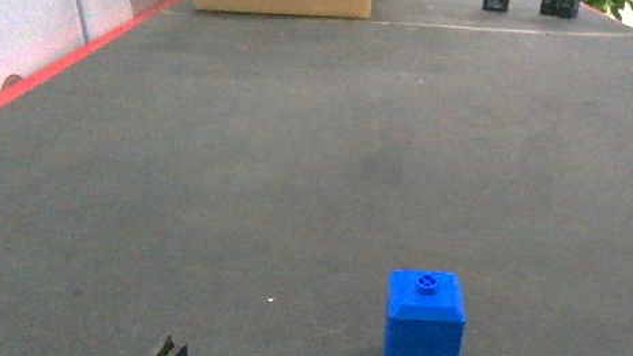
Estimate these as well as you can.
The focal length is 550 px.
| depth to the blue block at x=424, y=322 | 32 cm |
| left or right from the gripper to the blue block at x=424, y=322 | right |
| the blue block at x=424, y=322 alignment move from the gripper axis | 2 cm right, 14 cm down |
